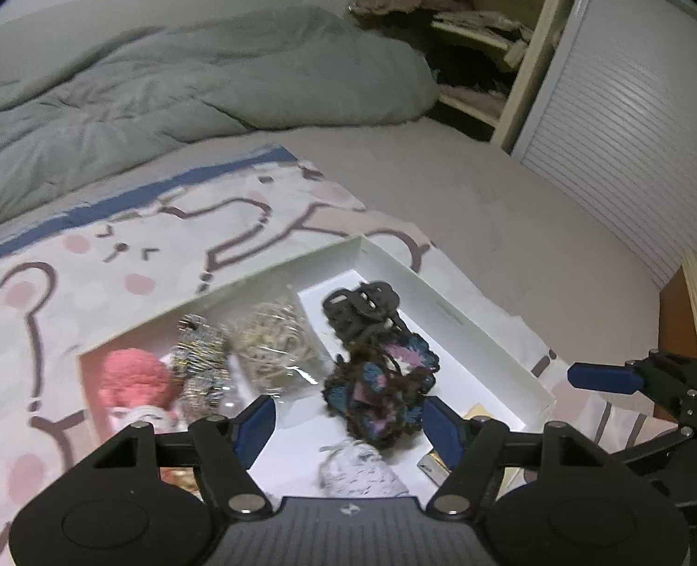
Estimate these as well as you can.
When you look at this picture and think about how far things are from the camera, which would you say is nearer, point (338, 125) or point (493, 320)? point (493, 320)
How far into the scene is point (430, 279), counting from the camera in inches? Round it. 16
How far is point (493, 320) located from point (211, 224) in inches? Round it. 15
